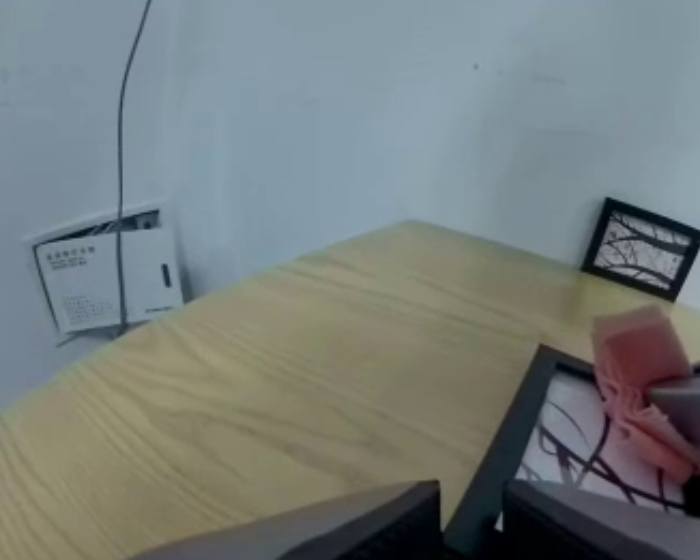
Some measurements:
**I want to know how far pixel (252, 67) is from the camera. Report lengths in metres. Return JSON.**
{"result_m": 0.618}

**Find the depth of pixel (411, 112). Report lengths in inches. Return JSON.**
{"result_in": 18.5}

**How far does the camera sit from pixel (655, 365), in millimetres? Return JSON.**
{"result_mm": 110}

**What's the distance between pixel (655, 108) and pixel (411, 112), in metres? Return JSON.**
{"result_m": 0.344}

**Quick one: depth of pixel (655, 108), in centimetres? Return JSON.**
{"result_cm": 26.6}

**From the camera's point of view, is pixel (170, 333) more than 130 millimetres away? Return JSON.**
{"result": true}

